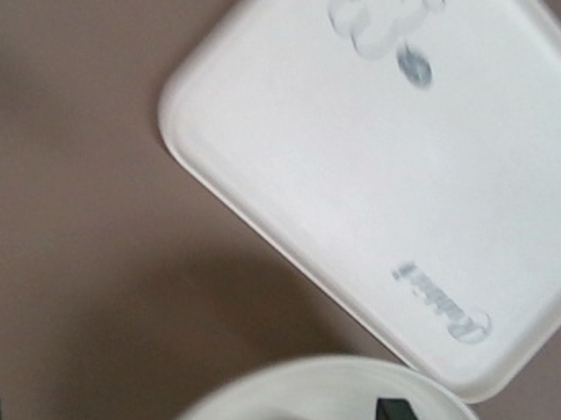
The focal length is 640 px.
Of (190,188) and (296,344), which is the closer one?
(190,188)

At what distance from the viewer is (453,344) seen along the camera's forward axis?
0.440 meters

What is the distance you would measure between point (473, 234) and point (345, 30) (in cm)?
15.8

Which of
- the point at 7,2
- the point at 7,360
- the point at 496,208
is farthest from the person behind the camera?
the point at 496,208

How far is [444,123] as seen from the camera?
39.9 centimetres

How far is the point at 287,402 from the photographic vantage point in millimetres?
393

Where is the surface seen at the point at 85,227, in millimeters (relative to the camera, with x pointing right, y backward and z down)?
(-112, -358, 10)

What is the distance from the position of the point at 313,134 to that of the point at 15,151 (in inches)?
6.68

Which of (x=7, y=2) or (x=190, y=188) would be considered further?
(x=190, y=188)

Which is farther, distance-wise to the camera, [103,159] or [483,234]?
[483,234]

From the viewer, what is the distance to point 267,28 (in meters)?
0.355

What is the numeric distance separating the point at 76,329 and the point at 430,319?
8.99 inches

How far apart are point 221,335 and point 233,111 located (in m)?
0.139

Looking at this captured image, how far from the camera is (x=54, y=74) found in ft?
1.098

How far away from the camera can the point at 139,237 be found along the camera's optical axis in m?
0.367

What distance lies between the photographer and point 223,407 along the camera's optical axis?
0.381m

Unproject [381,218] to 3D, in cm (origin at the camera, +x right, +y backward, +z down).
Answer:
(6.2, -40.2, 0.5)

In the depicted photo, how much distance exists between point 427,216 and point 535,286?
10.0 centimetres

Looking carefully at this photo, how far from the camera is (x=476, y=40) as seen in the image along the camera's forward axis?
15.45 inches

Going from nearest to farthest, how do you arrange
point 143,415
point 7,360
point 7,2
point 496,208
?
1. point 7,2
2. point 7,360
3. point 143,415
4. point 496,208

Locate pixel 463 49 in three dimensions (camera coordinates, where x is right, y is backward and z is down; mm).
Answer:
(110, -391, -97)

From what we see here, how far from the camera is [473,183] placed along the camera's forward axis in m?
0.415

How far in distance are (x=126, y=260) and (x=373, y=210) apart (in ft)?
0.505
